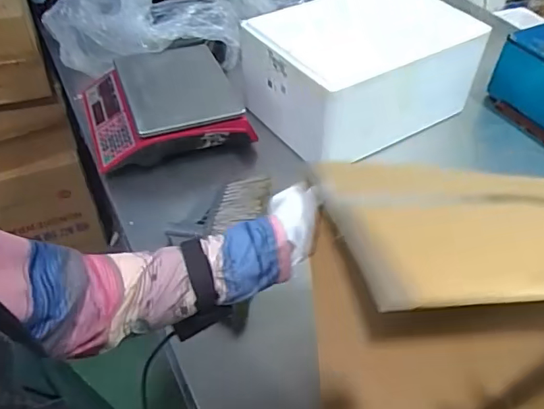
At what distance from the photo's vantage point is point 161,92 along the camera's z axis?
1.158 m

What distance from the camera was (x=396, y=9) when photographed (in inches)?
45.47

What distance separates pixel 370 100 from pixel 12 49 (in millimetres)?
875

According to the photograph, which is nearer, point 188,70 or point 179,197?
point 179,197

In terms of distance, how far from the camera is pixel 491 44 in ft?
4.060

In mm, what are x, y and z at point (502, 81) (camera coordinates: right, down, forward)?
(547, -291, 1177)

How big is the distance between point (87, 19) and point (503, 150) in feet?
3.179

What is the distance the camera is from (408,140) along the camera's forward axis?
1130 mm

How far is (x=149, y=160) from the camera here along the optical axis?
3.276 feet

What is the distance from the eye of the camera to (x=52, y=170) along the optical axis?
59.68 inches

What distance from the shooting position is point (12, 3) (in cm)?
128.5

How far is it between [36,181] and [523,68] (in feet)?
4.515

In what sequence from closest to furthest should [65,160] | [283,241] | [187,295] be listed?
[187,295]
[283,241]
[65,160]

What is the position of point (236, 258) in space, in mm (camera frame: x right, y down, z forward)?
(-38, 59, 539)

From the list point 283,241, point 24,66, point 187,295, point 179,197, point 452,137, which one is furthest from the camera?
point 24,66

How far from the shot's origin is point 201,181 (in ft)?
3.409

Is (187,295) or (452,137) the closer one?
(187,295)

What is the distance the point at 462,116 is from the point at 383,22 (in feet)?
0.946

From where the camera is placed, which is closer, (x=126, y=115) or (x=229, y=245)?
(x=229, y=245)

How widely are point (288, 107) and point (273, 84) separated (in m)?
0.059

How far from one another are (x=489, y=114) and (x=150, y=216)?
802 mm

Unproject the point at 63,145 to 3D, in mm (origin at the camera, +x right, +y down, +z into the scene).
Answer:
(-622, -176, 1481)

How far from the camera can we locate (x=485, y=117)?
1.151 metres
